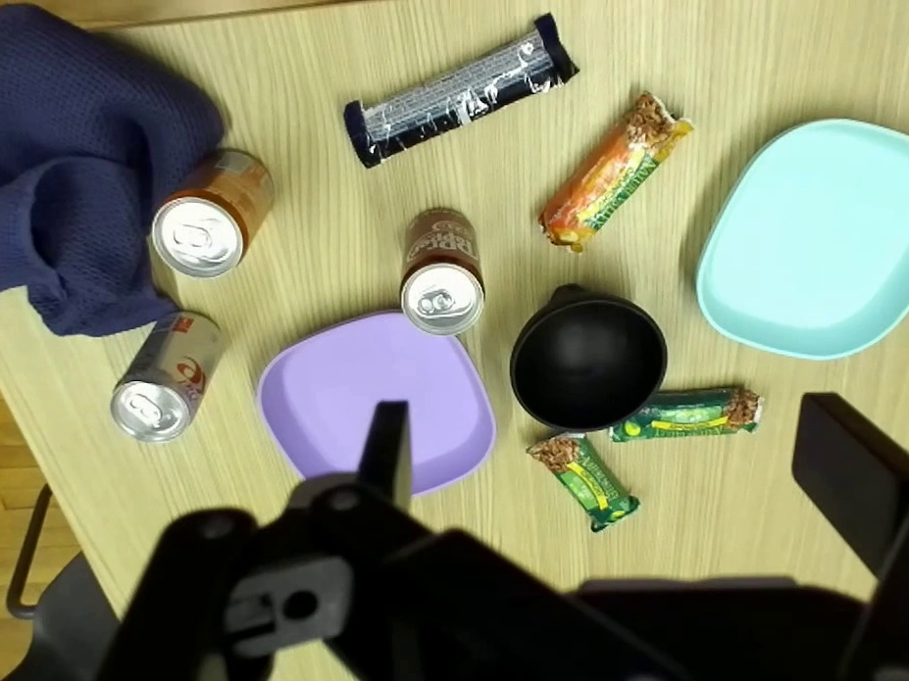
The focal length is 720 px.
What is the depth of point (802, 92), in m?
0.507
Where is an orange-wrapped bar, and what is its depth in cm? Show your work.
Pixel: (615, 172)
Edges: (549, 239), (667, 111)
Size in pixels = sqrt((667 - 549)^2 + (239 - 111)^2) = 174 px
Real size ≈ 11.9 cm
Distance = focal length * real size / size in pixels = 720 * 11.9 / 174 = 49.2 cm
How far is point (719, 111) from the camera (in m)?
0.513
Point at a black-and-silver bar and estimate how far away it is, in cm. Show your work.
Pixel: (463, 91)
Edges: (351, 141), (562, 45)
Size in pixels = sqrt((562 - 351)^2 + (141 - 45)^2) = 232 px
Real size ≈ 15.6 cm
Distance = focal length * real size / size in pixels = 720 * 15.6 / 232 = 48.4 cm
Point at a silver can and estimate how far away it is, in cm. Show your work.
Pixel: (169, 373)
Edges: (136, 355), (202, 398)
Size in pixels = sqrt((202 - 136)^2 + (398 - 355)^2) = 79 px
Real size ≈ 5.4 cm
Distance = focal length * real size / size in pixels = 720 * 5.4 / 79 = 49.2 cm
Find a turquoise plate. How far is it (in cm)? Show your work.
Pixel: (831, 241)
Edges: (775, 353), (887, 129)
Size in pixels = sqrt((887 - 775)^2 + (353 - 129)^2) = 250 px
Real size ≈ 18.9 cm
Distance = focal length * real size / size in pixels = 720 * 18.9 / 250 = 54.4 cm
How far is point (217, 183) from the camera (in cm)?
45.0
